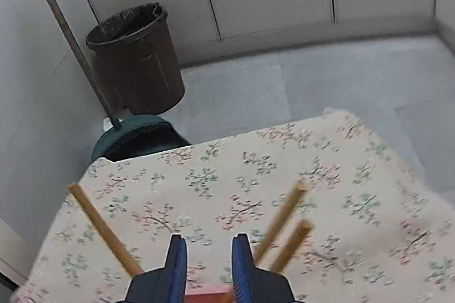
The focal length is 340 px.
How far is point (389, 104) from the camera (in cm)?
86.3
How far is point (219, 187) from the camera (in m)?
0.460
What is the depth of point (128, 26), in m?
1.048
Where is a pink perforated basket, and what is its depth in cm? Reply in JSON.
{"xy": [197, 298], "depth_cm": 27.3}
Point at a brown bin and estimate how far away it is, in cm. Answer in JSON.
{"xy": [132, 44], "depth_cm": 87.9}
